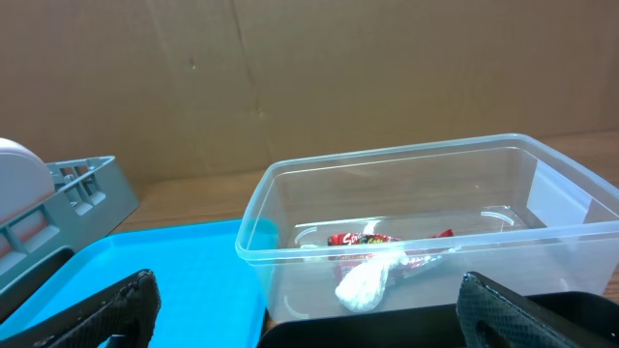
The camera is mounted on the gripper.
Q: Distance between pixel (x=186, y=205) and pixel (x=513, y=73) please
Measure in centimeters.
A: 62.5 cm
Q: Now determine: pixel (x=17, y=217) or pixel (x=513, y=73), which is farther from the camera?
A: pixel (x=513, y=73)
Q: Compared with pixel (x=534, y=328), is pixel (x=498, y=73) closer to the camera? Answer yes or no.
A: no
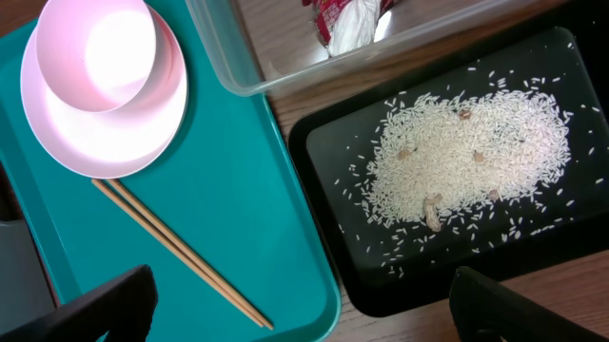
Q: Distance between pixel (x=363, y=92) and pixel (x=141, y=192) please
Measure in centimeters.
A: 25.5 cm
Q: Now determine: pixel (x=185, y=136) or pixel (x=363, y=92), which is farther from the camera?
A: pixel (x=185, y=136)
Q: Compared with pixel (x=69, y=214), is pixel (x=553, y=160) closer to the camera? Answer yes or no.
A: yes
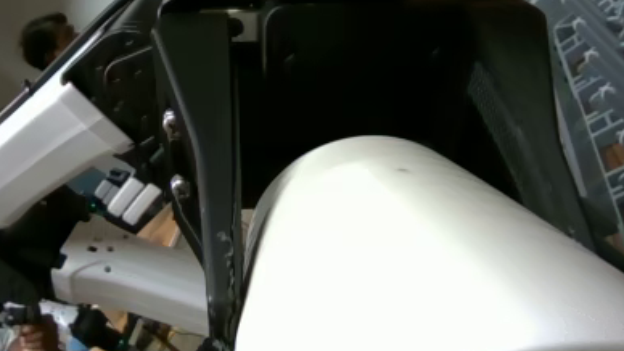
Q: Distance between pixel (x=169, y=21) and pixel (x=525, y=171) please
Measure in centimeters.
A: 9.2 cm
Q: Now determine: pixel (x=570, y=34) or pixel (x=198, y=308), which is farther from the camera?
A: pixel (x=570, y=34)
Q: Compared with pixel (x=203, y=34), is pixel (x=29, y=5) closer to the camera? Answer yes or no.
A: no
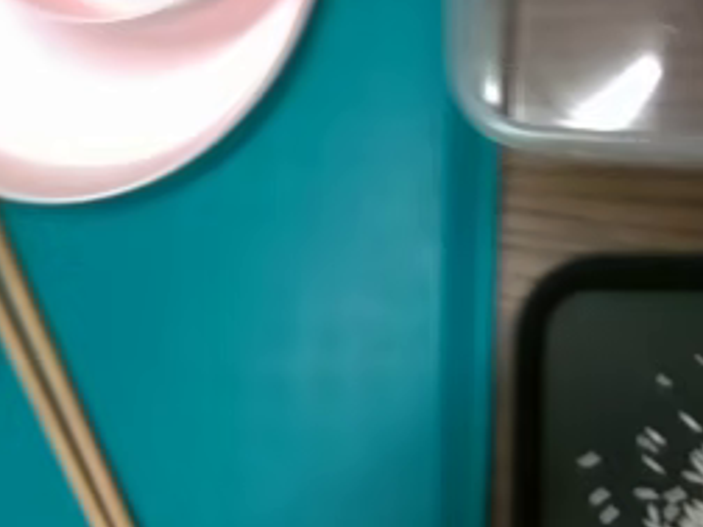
Q: Distance between pixel (x=366, y=430) and pixel (x=238, y=402) please
Measure in centimeters.
A: 4.7 cm
